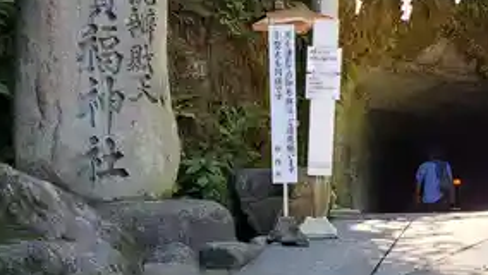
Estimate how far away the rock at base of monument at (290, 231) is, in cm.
725.8
